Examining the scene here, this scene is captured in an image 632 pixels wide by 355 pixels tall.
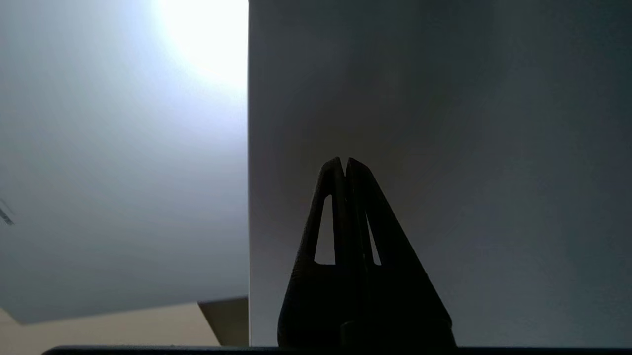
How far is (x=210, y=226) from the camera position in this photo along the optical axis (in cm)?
56.8

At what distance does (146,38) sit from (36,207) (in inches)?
14.61

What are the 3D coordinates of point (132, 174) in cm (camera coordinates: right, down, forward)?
(-29.7, -0.4, 52.0)

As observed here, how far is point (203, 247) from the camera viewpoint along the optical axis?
59.0 cm

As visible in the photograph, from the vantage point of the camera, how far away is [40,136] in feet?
1.606

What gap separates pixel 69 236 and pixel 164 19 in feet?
1.410

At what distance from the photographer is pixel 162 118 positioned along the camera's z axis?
1.557 feet

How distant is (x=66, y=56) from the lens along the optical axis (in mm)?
436

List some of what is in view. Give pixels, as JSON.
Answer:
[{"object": "flat grey panel", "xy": [444, 123]}]

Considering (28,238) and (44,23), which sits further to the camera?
(28,238)

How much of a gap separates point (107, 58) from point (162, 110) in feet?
0.305

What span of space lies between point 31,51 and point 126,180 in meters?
0.210

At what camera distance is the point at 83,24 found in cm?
41.8

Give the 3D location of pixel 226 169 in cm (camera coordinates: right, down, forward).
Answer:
(-14.2, -1.3, 51.5)

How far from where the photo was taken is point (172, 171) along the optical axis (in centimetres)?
51.7

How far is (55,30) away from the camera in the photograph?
1.385 ft

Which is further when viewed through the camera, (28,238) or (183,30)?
(28,238)
